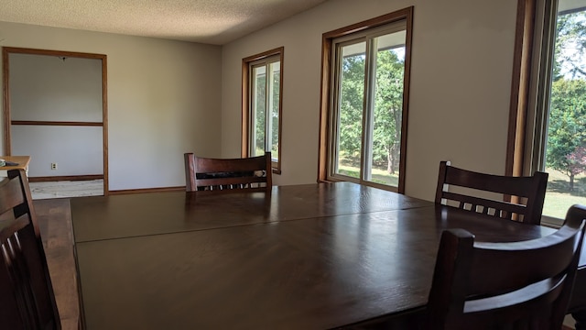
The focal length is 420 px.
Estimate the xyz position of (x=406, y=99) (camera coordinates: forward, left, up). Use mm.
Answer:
(3154, -859, 497)

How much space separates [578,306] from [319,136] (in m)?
3.25

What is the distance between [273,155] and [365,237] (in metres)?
4.19

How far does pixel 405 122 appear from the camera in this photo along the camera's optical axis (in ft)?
10.4

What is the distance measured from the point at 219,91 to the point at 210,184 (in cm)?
476

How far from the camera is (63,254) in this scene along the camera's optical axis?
11.1ft

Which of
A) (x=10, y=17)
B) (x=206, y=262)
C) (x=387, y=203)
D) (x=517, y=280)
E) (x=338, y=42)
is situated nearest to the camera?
(x=517, y=280)

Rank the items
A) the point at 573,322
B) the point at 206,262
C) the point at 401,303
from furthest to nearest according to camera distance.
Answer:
the point at 573,322 → the point at 206,262 → the point at 401,303

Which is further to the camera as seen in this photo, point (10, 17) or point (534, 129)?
point (10, 17)

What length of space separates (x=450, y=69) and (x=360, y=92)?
109 cm

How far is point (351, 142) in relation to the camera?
13.0 ft

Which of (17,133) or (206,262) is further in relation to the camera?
(17,133)

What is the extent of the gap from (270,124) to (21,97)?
480 centimetres

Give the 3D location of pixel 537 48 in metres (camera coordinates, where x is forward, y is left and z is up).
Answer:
(2.34, -1.38, 0.66)

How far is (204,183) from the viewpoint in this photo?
6.62 ft

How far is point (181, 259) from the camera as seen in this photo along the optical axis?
99 centimetres

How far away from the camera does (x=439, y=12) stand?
2863 millimetres

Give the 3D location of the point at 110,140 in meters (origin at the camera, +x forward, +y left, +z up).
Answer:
(5.93, 2.61, 0.35)

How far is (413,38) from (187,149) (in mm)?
4294

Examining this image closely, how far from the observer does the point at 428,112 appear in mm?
2990

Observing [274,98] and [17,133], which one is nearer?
[274,98]

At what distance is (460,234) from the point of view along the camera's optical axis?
56 cm

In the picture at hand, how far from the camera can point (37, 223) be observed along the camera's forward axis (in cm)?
114
